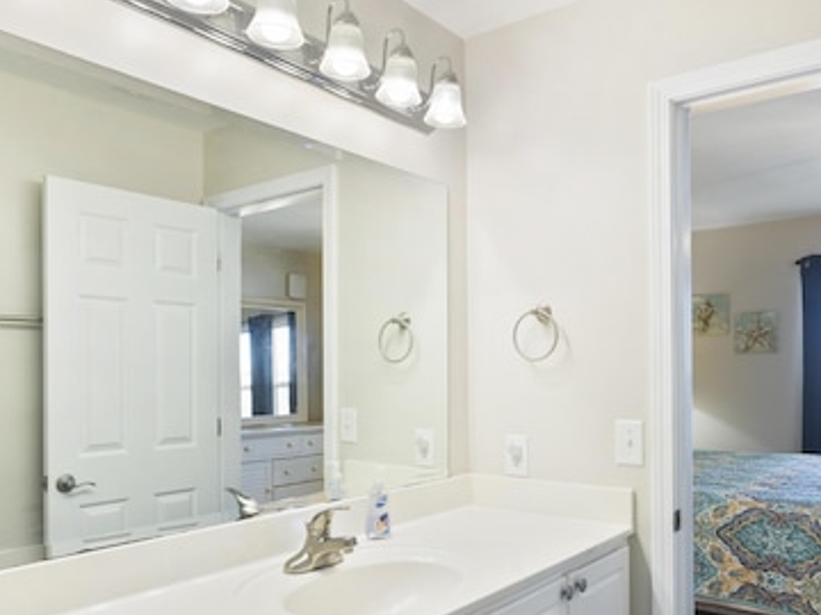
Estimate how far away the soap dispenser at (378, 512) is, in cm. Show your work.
Opposite edges: (378, 483), (378, 540)
Actual span ≈ 14.7 cm
Span in the image = 540 − 483 = 57 px
Focal length ≈ 710 px
Depth = focal length × actual span / span in the image = 710 × 14.7 / 57 = 183.1 cm
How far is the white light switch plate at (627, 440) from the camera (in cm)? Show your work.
Opposite edges: (629, 419), (629, 466)
Actual span ≈ 12.9 cm
Span in the image = 466 − 419 = 47 px
Depth = focal length × actual span / span in the image = 710 × 12.9 / 47 = 194.9 cm
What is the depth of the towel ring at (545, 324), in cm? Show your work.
Opposite edges: (539, 305), (539, 363)
Actual span ≈ 17.1 cm
Span in the image = 363 − 305 = 58 px
Depth = focal length × actual span / span in the image = 710 × 17.1 / 58 = 209.3 cm
